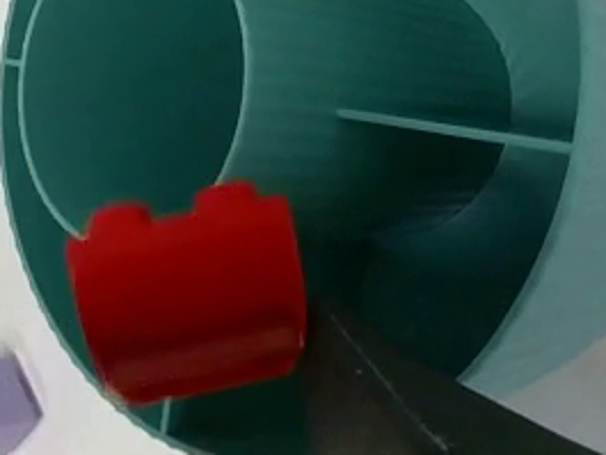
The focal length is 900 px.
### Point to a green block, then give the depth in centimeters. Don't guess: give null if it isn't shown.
null

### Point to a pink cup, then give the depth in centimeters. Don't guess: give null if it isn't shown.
null

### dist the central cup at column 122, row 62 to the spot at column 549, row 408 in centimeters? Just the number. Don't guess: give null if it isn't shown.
13.7

